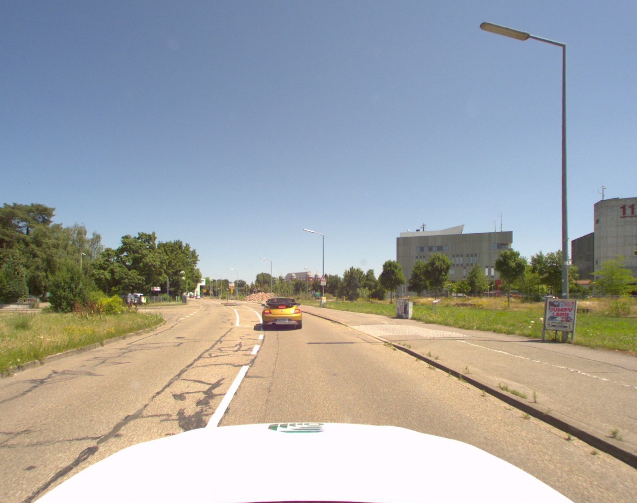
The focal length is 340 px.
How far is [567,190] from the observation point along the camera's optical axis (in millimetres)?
10456

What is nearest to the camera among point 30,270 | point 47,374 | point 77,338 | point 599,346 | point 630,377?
point 630,377

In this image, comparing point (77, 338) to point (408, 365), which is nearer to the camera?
point (408, 365)

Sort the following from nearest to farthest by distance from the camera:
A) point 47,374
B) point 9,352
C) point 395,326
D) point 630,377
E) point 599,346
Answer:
point 630,377, point 47,374, point 9,352, point 599,346, point 395,326

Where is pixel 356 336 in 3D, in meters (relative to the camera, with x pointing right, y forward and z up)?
(1.34, 12.52, -3.12)

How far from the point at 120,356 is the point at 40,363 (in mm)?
1790

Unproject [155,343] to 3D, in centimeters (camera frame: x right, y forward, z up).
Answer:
(-564, 1112, -312)

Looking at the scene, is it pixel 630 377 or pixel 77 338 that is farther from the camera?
pixel 77 338

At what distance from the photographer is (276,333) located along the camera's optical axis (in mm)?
13697

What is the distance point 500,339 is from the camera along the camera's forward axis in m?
10.6

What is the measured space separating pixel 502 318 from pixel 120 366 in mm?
17716

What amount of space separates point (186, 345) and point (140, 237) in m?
39.9

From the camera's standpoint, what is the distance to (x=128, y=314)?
23.1 m

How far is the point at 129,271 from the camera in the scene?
4299 centimetres

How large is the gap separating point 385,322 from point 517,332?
20.5 feet

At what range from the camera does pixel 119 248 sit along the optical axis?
4252 cm

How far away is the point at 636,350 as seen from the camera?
26.7 ft

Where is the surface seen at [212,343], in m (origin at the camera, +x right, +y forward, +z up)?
(-3.59, 10.94, -3.03)

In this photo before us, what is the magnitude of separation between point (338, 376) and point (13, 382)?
6336 millimetres

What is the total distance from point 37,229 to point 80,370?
236 ft

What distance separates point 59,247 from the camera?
208ft

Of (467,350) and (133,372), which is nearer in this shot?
(133,372)

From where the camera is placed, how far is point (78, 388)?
218 inches
